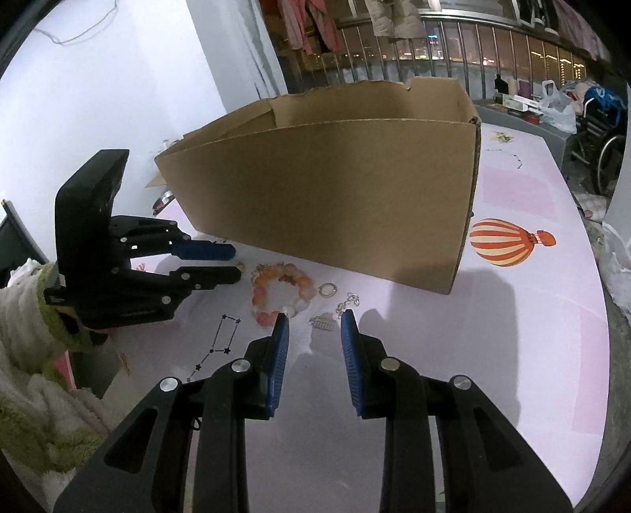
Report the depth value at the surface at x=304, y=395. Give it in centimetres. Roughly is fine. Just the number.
13
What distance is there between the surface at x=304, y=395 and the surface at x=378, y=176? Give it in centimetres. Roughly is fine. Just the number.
13
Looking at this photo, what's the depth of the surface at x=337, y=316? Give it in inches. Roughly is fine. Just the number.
6
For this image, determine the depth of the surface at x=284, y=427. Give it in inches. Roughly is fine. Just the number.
5
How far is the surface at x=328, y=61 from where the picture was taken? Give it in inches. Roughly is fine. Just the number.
70
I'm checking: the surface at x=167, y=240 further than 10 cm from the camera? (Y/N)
Y
